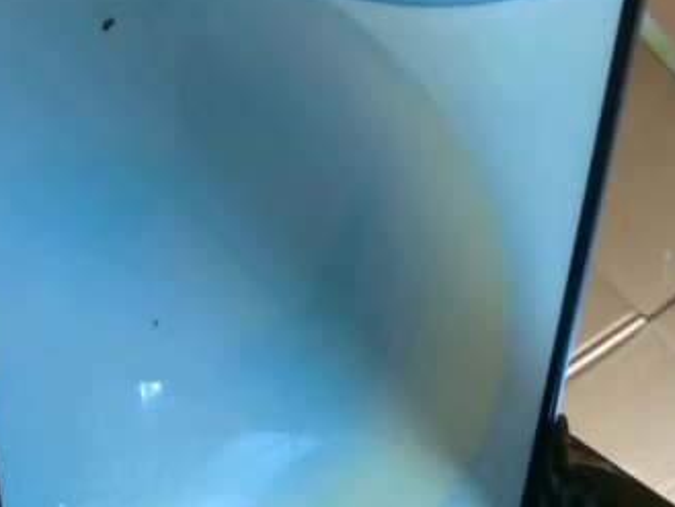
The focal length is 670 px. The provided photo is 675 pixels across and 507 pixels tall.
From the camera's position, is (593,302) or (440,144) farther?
(593,302)

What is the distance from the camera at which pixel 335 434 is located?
8.7cm

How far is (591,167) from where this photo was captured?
77 mm

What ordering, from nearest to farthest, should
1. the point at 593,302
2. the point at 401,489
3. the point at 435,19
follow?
the point at 435,19, the point at 401,489, the point at 593,302

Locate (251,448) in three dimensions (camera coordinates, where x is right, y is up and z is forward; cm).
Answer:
(-1.1, -2.5, 8.7)

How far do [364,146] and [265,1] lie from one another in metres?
0.019

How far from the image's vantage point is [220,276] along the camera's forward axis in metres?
0.078

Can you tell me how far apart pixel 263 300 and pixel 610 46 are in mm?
47

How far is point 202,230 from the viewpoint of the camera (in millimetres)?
76

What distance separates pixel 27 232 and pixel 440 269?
0.048 meters

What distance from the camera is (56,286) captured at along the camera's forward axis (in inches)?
3.00

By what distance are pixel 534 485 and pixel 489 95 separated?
5.3 centimetres

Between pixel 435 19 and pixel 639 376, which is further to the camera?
pixel 639 376

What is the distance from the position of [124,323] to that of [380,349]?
31 mm

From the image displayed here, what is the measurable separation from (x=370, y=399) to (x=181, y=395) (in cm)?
2.4

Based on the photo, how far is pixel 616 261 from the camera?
2.886ft

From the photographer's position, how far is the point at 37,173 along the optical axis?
71 millimetres

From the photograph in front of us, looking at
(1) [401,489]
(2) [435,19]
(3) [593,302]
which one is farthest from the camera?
(3) [593,302]

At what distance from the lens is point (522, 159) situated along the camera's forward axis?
3.01 inches

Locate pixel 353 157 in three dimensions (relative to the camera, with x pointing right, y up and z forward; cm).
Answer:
(0.2, 1.1, 7.4)

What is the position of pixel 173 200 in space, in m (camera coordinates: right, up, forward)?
(-0.019, 0.006, 0.074)

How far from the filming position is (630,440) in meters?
0.910

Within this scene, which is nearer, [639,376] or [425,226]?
[425,226]
